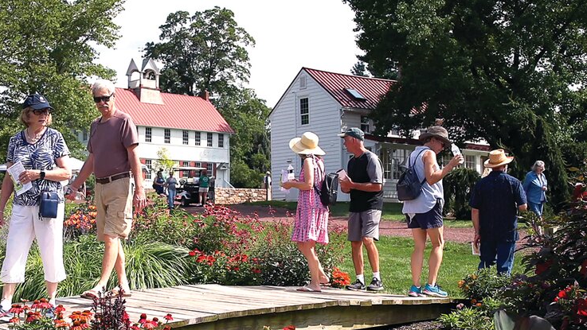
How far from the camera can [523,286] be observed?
4.36m

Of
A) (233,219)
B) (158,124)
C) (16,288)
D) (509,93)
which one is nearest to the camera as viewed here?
(16,288)

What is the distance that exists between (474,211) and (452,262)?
12.6 ft

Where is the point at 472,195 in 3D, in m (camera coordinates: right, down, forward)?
(1.81, 0.33, 7.69)

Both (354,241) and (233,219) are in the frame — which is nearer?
(354,241)

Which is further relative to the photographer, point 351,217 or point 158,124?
point 158,124

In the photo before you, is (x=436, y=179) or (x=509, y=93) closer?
(x=436, y=179)

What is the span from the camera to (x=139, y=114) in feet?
151

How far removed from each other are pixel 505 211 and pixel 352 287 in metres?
1.69

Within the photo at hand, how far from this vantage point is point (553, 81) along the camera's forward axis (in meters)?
26.5

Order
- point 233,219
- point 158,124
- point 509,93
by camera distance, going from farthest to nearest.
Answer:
point 158,124 > point 509,93 > point 233,219

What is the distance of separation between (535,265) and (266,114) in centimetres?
5983

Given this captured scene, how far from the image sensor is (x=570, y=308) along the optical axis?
12.4 feet

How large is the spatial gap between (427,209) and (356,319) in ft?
4.28

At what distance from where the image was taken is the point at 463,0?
2772cm

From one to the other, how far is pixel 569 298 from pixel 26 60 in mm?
26117

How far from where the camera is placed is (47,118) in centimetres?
550

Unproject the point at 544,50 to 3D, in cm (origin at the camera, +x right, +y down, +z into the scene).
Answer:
(872, -396, 2736)

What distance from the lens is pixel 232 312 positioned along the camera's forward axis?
5.26 metres

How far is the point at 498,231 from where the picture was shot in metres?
7.50

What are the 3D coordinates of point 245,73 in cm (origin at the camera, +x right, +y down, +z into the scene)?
(-398, -734, 5920)

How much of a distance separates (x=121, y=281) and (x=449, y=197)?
20034mm

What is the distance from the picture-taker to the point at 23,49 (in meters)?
26.6
